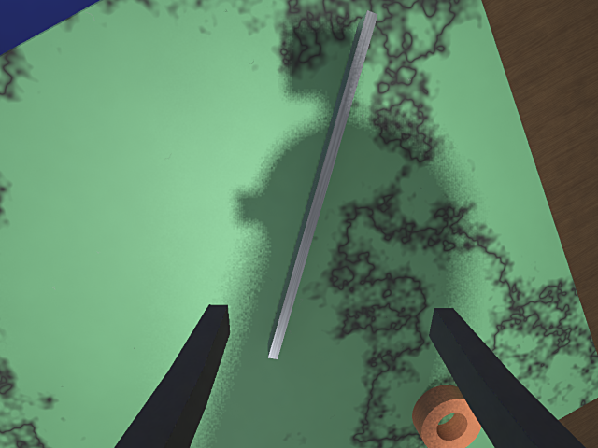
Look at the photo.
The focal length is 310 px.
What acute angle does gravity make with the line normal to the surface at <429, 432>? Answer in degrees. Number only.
0

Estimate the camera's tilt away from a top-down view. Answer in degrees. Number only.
13

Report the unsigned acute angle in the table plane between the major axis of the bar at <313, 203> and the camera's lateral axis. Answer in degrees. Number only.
74

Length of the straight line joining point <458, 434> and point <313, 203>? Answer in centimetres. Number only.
27.8

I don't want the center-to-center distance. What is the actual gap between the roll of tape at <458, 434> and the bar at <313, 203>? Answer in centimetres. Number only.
16.0

